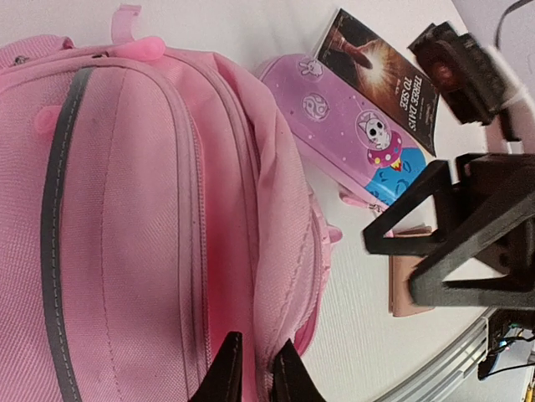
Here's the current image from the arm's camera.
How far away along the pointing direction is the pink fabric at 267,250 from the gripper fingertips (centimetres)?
Looks like 1.3 centimetres.
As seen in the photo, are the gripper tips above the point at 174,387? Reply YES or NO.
YES.
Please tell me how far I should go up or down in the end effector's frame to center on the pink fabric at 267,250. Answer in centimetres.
It's 3.1 centimetres up.
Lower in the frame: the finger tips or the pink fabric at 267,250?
The finger tips are lower in the frame.
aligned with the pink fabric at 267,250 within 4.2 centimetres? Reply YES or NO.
YES
